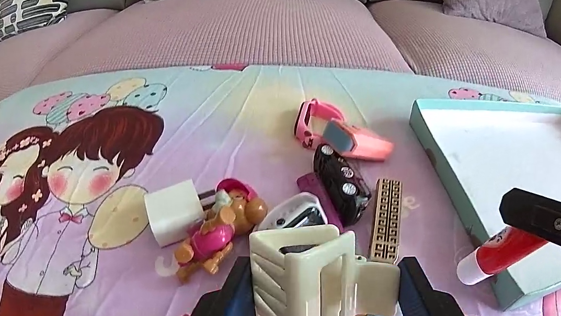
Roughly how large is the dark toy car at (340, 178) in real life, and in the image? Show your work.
True size ≈ 6.9 cm
Edges: (321, 143), (361, 216)
Size in pixels = √((361 - 321)² + (216 - 143)²) = 83 px
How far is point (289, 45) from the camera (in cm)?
49.2
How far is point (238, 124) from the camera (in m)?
0.32
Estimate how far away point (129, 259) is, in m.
0.21
